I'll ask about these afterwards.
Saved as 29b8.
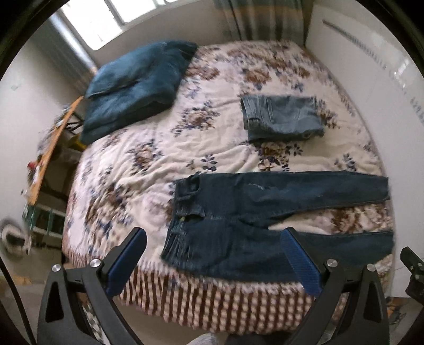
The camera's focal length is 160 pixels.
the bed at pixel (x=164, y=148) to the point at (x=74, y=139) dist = 151.4cm
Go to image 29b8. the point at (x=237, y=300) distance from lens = 35.9cm
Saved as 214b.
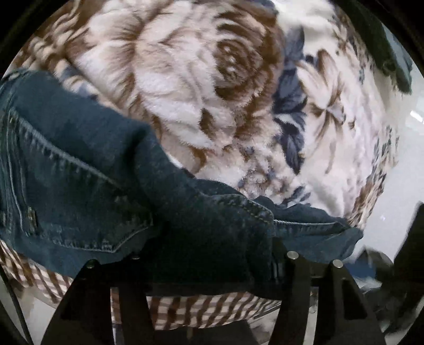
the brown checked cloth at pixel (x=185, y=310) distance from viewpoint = 20.3cm
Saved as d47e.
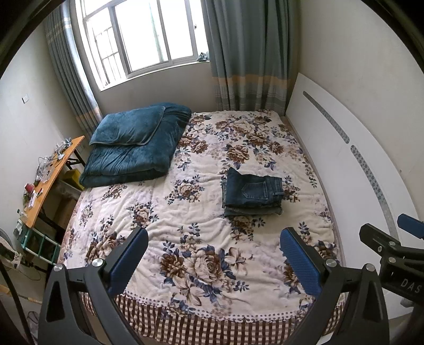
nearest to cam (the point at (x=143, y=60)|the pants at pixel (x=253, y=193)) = the pants at pixel (x=253, y=193)
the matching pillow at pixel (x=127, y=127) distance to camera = 108.5cm
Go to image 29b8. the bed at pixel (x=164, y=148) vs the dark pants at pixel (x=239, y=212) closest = the dark pants
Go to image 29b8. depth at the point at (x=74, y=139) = 127.6cm
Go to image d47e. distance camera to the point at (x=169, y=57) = 129.9cm
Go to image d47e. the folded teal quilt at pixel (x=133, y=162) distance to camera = 97.7cm
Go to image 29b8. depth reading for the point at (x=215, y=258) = 41.7cm
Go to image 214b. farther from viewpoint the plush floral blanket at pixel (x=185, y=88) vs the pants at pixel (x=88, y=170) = the plush floral blanket
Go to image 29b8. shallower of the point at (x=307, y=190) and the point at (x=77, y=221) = the point at (x=307, y=190)
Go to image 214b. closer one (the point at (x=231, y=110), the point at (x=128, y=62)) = the point at (x=128, y=62)
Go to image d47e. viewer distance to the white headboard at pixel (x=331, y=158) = 78.7cm
